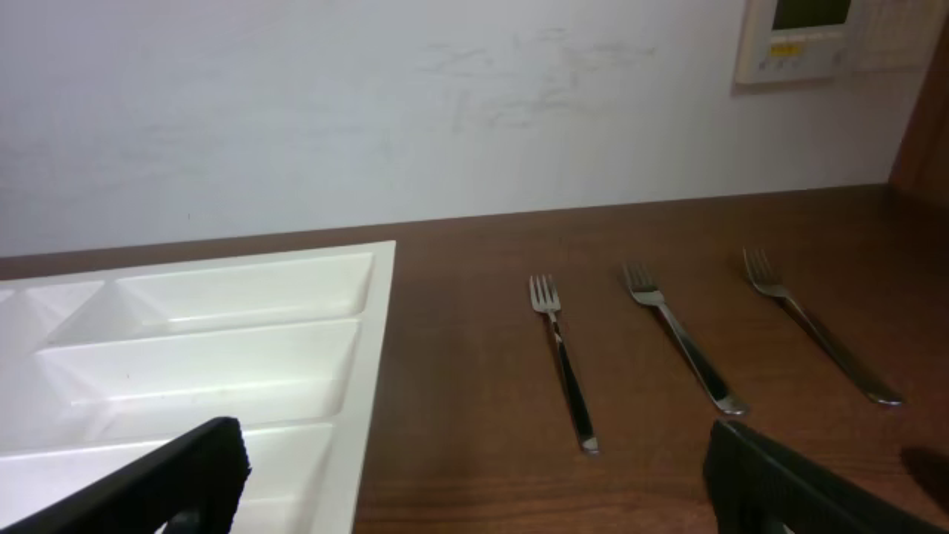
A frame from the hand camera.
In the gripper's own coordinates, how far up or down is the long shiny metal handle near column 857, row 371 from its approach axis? Down 13.8 cm.
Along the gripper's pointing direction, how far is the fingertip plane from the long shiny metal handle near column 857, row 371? 20.7 cm.
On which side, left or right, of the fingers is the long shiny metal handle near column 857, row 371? Right.
